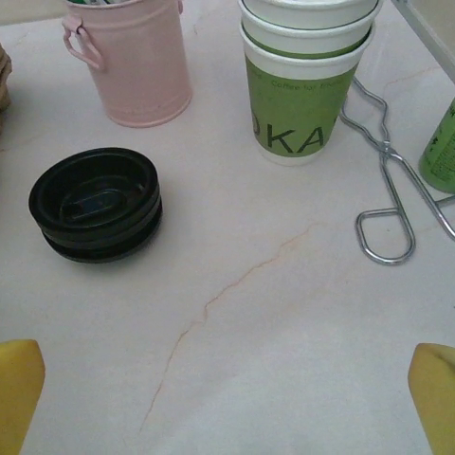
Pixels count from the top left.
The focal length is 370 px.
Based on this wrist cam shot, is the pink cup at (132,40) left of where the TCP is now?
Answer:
yep
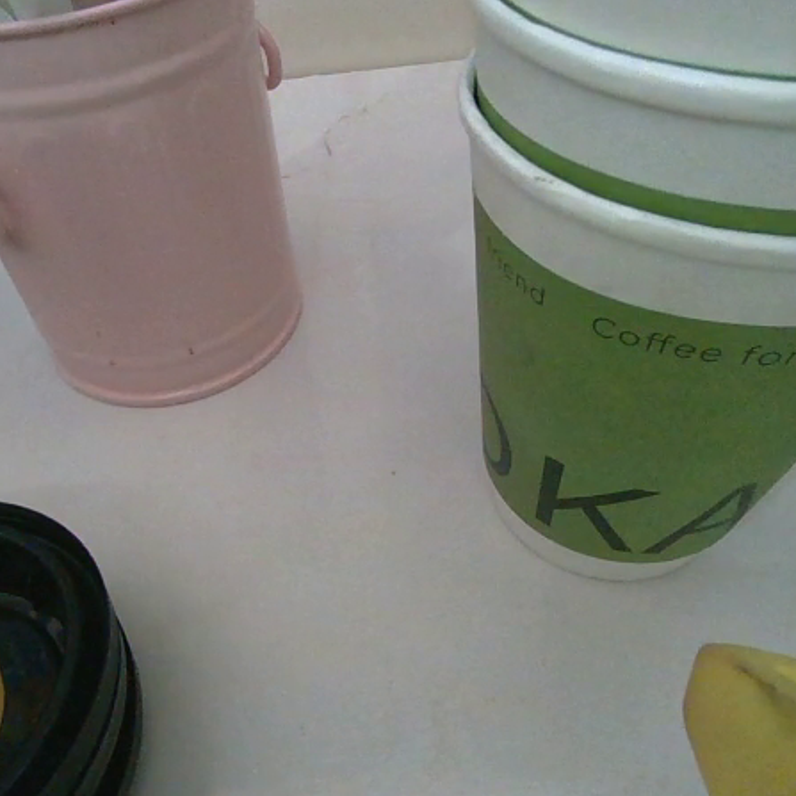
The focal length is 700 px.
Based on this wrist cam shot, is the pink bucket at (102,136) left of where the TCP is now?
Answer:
yep
